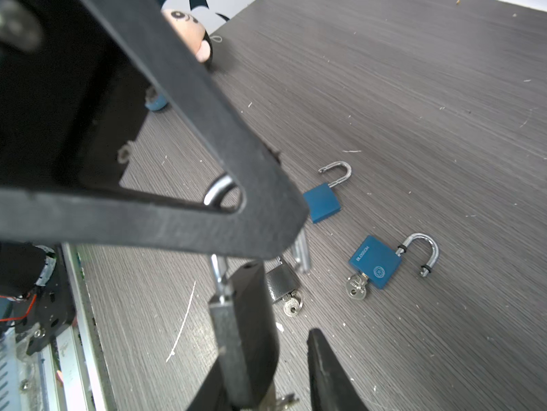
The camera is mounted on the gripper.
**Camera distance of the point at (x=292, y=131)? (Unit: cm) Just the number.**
34.0

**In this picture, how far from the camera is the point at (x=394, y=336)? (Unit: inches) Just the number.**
8.1

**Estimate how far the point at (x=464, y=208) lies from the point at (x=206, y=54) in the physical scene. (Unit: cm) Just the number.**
42.5

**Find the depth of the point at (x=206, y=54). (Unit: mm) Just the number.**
394

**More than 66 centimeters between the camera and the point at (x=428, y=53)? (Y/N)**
N

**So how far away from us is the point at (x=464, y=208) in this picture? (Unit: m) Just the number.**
0.236

